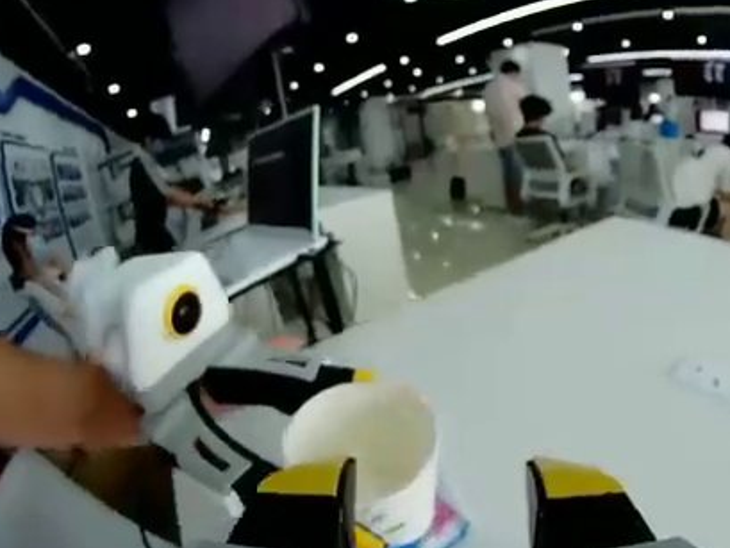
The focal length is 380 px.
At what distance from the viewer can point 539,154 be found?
241.2 cm

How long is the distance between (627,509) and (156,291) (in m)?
0.192

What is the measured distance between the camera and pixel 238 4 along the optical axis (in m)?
0.553

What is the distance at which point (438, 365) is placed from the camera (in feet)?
1.656

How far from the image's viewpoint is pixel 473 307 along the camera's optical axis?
636 millimetres

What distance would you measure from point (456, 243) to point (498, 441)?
3.262 metres

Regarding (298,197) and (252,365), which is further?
(298,197)

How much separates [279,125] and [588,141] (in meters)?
3.121

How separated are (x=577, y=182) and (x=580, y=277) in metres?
2.382

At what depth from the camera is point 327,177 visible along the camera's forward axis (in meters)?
4.933

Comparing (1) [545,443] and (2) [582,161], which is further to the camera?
(2) [582,161]

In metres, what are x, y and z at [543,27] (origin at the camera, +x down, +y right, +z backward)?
(-3.393, 2.192, -3.899)

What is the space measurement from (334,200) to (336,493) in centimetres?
210.1

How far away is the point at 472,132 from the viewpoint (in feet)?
14.889

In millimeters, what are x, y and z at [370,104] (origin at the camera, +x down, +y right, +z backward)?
(-2254, -1, -4711)

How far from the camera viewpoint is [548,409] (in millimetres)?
366

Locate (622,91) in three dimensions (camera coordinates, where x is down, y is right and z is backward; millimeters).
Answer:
(-1667, 2142, -2476)

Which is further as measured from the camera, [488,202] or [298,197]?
[488,202]

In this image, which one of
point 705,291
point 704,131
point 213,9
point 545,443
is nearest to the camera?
point 545,443

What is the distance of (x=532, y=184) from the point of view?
2.618 m

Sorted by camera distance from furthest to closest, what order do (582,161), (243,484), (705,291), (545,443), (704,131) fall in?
(582,161)
(704,131)
(705,291)
(545,443)
(243,484)

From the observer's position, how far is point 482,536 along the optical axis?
24.9 centimetres

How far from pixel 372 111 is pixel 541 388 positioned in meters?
4.914
